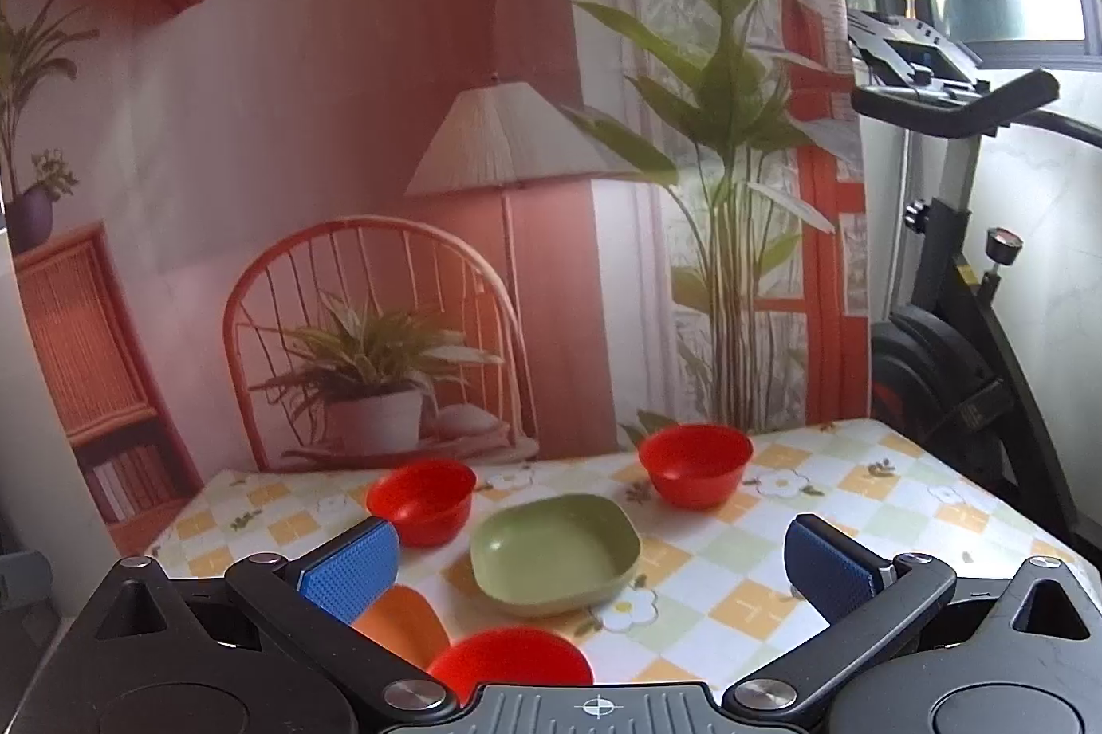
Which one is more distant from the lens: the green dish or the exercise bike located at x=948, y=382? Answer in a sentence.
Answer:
Between the green dish and the exercise bike located at x=948, y=382, the object deeper in the scene is the exercise bike.
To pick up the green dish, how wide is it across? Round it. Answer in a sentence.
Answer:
The green dish measures 6 inches across.
